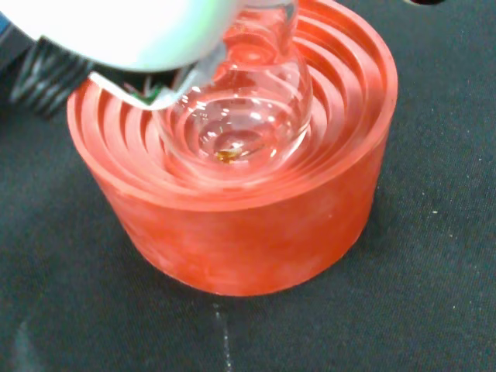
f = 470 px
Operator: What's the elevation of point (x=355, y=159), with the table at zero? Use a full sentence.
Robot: Relative to the table, the height of point (x=355, y=159) is 48 millimetres.
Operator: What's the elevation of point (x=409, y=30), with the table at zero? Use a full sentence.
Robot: Measured up from the table, point (x=409, y=30) is at 0 millimetres.
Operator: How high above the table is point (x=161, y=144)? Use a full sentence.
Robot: Relative to the table, the height of point (x=161, y=144) is 32 millimetres.
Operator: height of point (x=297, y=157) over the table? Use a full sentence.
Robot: Relative to the table, the height of point (x=297, y=157) is 32 millimetres.
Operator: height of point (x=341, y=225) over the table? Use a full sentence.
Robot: Relative to the table, the height of point (x=341, y=225) is 21 millimetres.
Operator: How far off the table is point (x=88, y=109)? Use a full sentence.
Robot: Relative to the table, the height of point (x=88, y=109) is 44 millimetres.
